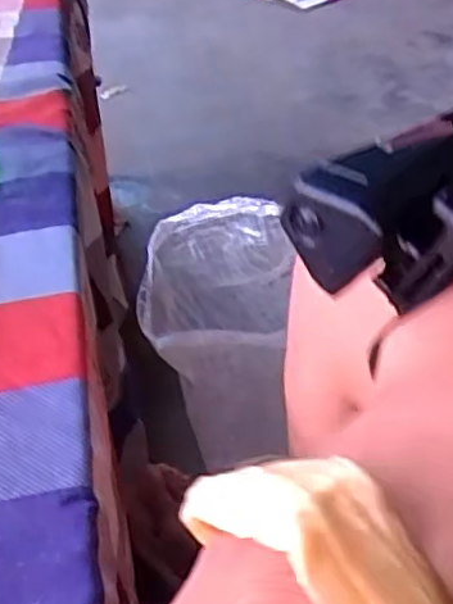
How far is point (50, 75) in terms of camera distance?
0.696 m

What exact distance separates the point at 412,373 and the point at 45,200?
41.8cm

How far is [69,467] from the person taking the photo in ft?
1.191

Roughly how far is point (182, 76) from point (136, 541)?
1.145m

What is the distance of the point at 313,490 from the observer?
0.130 meters

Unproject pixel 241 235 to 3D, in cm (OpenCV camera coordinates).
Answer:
(1.1, -5.0, 54.8)

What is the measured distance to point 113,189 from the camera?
1.203 m

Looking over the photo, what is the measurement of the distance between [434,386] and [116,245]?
3.265ft

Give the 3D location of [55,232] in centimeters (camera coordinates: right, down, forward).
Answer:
(-12.2, -4.9, 51.4)

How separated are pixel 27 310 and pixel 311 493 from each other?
356 mm

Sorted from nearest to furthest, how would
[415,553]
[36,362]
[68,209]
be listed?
[415,553], [36,362], [68,209]

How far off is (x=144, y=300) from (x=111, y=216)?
63.2cm

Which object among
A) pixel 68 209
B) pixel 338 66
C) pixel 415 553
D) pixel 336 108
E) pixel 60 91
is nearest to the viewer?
pixel 415 553

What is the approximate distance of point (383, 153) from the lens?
210 millimetres

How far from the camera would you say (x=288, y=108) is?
4.632 ft

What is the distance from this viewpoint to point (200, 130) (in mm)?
1391

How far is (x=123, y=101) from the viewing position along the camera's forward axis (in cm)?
144.4

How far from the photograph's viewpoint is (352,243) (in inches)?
7.74

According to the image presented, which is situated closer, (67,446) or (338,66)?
(67,446)

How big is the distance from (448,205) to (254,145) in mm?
1145

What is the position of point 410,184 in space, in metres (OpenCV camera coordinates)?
(0.051, -0.032, 0.205)

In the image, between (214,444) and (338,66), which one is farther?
(338,66)

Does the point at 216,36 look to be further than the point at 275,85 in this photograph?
Yes
